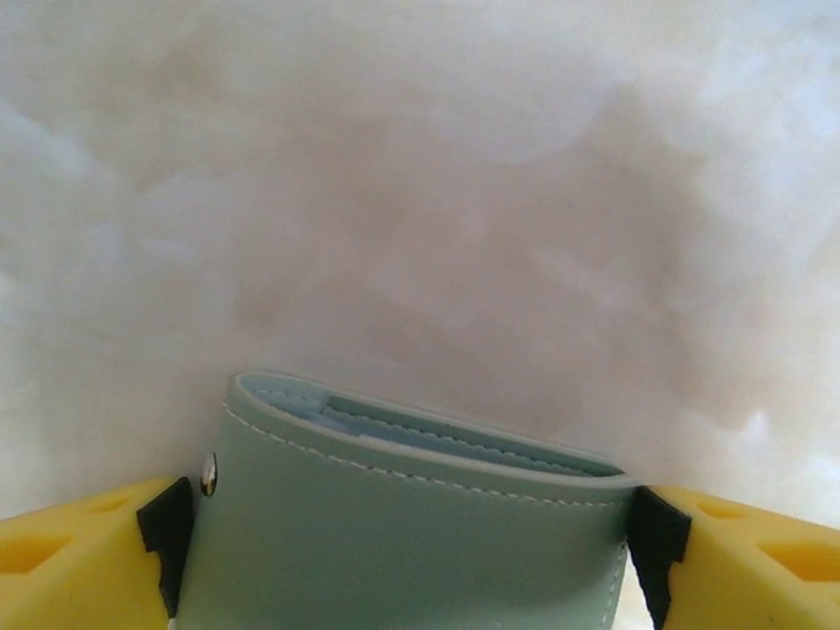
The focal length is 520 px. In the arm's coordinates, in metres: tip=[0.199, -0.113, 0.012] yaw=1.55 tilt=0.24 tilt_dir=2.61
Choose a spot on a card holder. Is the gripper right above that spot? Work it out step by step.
Card holder: pixel (407, 525)
Where the gripper would land: (415, 507)
Error right in the picture ≈ -0.003 m
Error up in the picture ≈ 0.011 m (measured parallel to the ground, though from here the point appears below the landing spot)
Picture right, in the arm's axes = (cos(yaw), sin(yaw)) = (cos(1.55), sin(1.55)) = (0.021, 1.000)
Picture up, in the arm's axes = (-sin(yaw), cos(yaw)) = (-1.000, 0.021)
Move = error right × picture right + error up × picture up = -0.003 × (0.021, 1.000) + 0.011 × (-1.000, 0.021) = (-0.011, -0.003) m
Target = tip + move = (0.199, -0.113) + (-0.011, -0.003) = (0.188, -0.116) m
Distance to move = √((-0.011)² + (-0.003)²) = 0.011 m
Lined up (within 0.02 m)? 0.011 < 0.02, so yes
